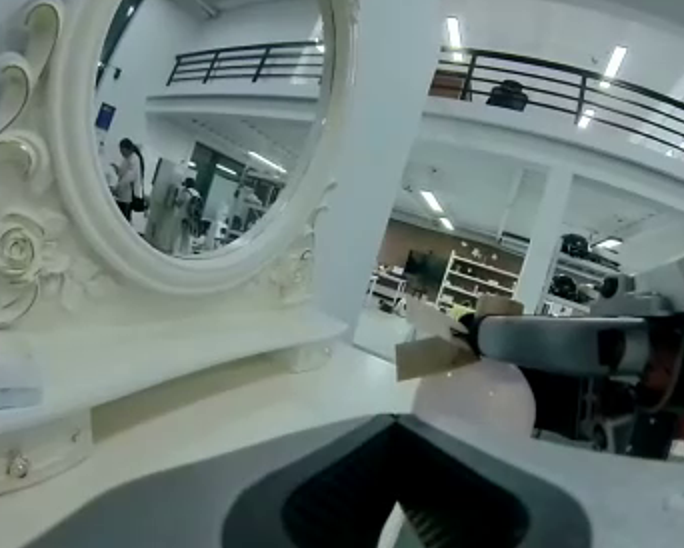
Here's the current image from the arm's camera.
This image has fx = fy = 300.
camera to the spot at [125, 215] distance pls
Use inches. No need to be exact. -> About 14 in from the camera.
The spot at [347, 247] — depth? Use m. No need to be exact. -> Approximately 0.91 m.
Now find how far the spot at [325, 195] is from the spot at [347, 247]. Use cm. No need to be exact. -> About 26 cm apart.
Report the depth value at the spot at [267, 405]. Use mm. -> Close to 474 mm.
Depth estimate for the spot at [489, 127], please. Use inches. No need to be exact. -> It's roughly 103 in from the lens.
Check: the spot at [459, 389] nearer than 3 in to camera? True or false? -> False.
